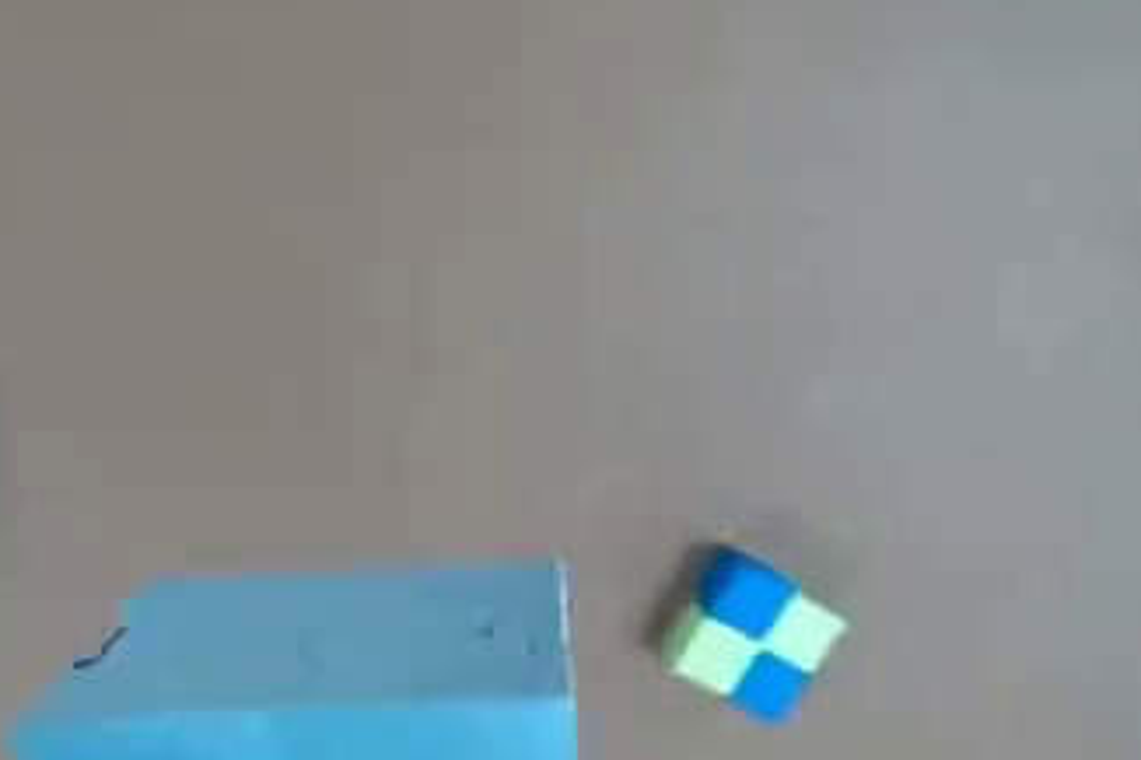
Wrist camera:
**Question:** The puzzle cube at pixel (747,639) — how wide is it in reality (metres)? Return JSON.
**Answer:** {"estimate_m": 0.045}

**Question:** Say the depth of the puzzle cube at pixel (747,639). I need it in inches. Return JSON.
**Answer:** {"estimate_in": 16.7}

